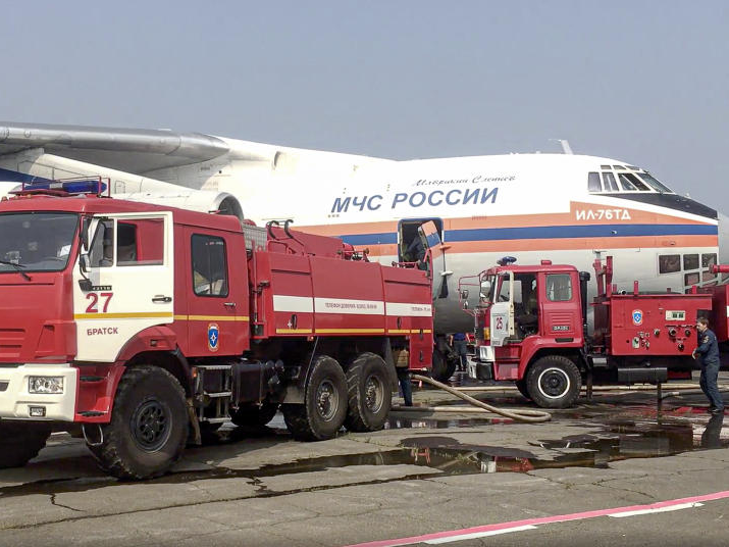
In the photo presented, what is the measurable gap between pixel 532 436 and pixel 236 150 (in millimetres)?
11011

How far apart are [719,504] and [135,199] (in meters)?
8.49

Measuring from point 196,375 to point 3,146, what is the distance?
429 inches

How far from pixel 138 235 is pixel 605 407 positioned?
9.48m

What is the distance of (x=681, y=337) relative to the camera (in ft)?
51.2

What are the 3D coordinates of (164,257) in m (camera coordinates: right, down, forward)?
(-1.84, -0.15, 8.95)

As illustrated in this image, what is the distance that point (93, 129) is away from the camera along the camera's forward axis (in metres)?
18.9

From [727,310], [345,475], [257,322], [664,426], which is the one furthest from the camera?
[727,310]

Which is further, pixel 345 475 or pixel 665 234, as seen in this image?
pixel 665 234

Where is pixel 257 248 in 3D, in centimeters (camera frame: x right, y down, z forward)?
(-120, -28, 1084)

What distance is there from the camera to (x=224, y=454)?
34.3ft

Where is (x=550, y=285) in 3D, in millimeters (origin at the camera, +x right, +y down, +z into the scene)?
(3033, 192, 15917)

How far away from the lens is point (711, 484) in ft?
27.1

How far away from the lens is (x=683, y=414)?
14.3 m

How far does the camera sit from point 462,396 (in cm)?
1452

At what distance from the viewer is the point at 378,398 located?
12.6m

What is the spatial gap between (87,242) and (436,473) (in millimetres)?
3743

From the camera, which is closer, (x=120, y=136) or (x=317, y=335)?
(x=317, y=335)

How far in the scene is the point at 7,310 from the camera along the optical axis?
814 centimetres

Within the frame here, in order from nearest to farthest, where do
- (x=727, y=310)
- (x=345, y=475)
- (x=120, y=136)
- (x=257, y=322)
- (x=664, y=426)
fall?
1. (x=345, y=475)
2. (x=257, y=322)
3. (x=664, y=426)
4. (x=727, y=310)
5. (x=120, y=136)

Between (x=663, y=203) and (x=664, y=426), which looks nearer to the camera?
(x=664, y=426)

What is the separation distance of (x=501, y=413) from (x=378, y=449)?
11.7ft

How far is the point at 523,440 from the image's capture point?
442 inches
